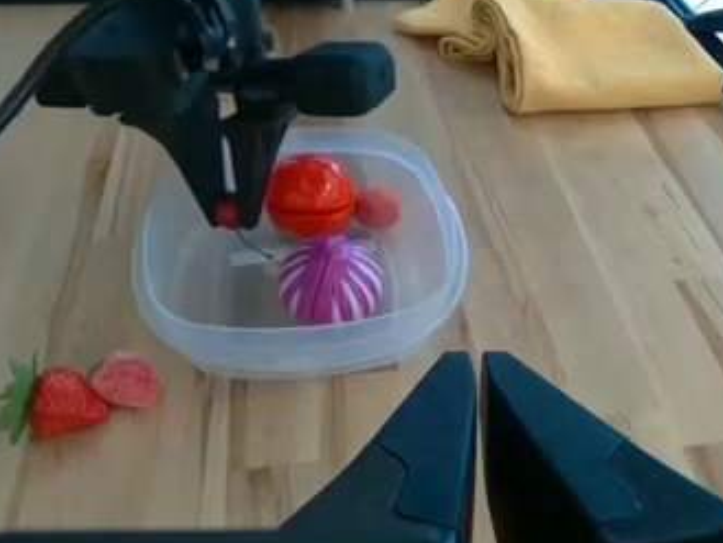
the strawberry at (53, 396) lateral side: left
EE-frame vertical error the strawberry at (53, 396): 0.121 metres down
